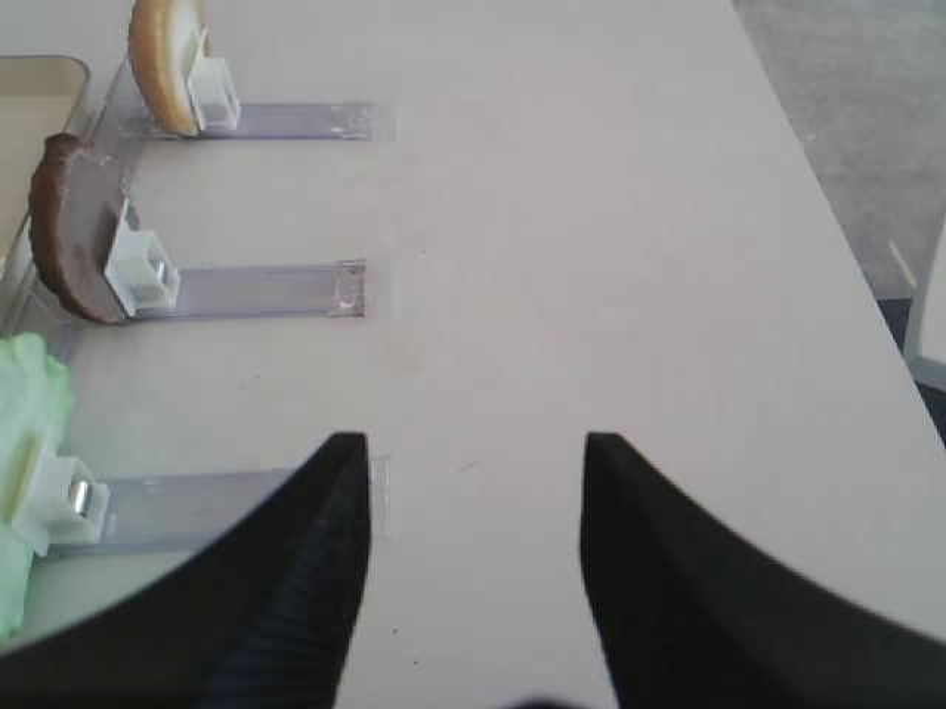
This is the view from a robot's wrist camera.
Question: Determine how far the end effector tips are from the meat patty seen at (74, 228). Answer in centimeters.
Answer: 28.1 centimeters

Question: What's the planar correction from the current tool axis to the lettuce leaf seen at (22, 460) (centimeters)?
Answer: left 17.6 centimeters, then down 8.3 centimeters

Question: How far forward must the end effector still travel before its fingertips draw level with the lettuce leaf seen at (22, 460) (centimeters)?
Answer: 14.2 centimeters

